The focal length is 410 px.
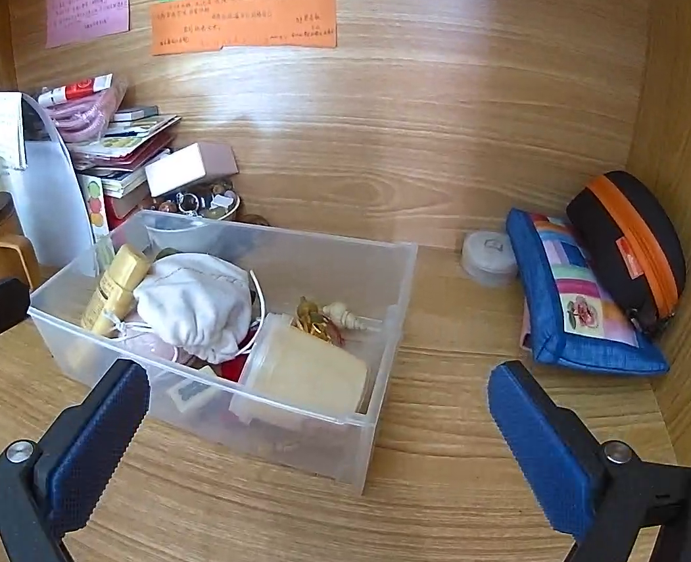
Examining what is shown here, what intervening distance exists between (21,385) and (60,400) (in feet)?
0.16

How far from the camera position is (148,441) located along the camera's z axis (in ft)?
0.77

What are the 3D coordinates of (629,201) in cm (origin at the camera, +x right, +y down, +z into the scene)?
(23.0, -5.9, 26.4)

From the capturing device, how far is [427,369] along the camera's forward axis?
30.2cm

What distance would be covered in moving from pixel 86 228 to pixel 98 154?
8.2 centimetres

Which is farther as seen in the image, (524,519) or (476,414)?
(476,414)

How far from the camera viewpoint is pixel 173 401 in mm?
220

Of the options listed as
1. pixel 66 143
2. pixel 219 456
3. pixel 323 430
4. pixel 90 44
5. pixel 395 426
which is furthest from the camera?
pixel 90 44

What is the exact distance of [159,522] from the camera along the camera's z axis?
18.8cm

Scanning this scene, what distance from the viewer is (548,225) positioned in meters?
0.35

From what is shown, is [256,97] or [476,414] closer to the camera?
[476,414]

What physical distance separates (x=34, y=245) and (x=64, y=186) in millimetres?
120

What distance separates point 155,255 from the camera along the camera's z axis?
0.37 m

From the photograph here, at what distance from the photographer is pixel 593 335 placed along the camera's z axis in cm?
25.4

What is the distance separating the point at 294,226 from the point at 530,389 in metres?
0.39

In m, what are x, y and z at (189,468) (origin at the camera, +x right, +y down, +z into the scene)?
(-0.095, 0.119, 0.222)

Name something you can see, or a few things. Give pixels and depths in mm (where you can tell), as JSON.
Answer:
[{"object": "small round container", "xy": [488, 256], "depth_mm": 386}, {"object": "blue patchwork pencil case", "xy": [580, 302], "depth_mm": 268}, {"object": "white drawstring pouch", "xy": [195, 305], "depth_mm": 245}, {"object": "clear plastic bin", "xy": [251, 341]}, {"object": "pale lidded tub", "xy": [304, 374], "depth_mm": 211}, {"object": "wood-grain desk", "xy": [323, 539], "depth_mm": 192}]

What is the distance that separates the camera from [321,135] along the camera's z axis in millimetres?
396
